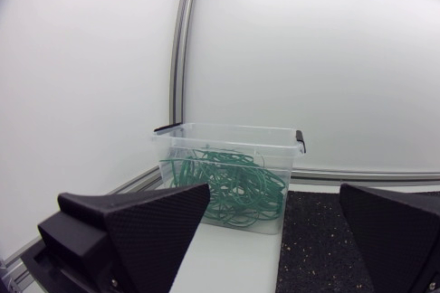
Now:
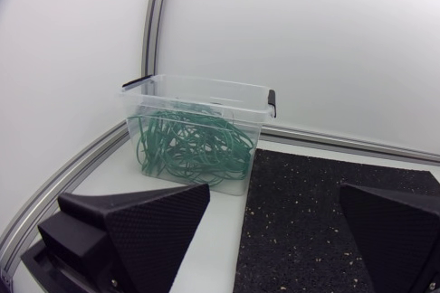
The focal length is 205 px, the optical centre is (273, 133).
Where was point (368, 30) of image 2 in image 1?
[380, 61]
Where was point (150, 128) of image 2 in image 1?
[182, 172]
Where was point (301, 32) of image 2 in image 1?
[319, 73]
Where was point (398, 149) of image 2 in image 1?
[427, 173]
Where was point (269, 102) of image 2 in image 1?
[297, 139]
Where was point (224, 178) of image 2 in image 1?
[258, 219]
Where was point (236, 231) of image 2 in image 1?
[273, 267]
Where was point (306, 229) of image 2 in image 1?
[344, 259]
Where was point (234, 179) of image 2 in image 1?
[269, 219]
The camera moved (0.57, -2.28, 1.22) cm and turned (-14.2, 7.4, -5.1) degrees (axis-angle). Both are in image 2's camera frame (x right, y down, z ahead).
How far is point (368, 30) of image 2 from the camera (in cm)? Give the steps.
Same point in image 1: (380, 61)
Lens distortion: too large to triangulate
Estimated depth ~ 51.2 cm
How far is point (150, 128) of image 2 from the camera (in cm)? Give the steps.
Same point in image 1: (182, 172)
Lens distortion: too large to triangulate
Estimated depth ~ 30.7 cm
